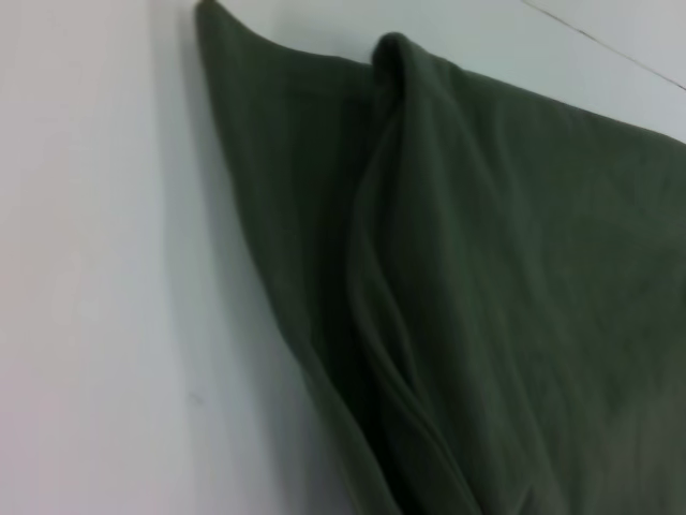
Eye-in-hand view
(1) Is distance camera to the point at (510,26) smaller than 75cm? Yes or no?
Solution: yes
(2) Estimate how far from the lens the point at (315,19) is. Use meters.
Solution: 0.265m.
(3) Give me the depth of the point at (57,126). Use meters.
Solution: Its depth is about 0.190m.
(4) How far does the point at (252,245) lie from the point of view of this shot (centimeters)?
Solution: About 21.1cm.
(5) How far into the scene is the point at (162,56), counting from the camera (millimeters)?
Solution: Estimated at 218mm.
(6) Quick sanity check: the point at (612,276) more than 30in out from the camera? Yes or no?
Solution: no
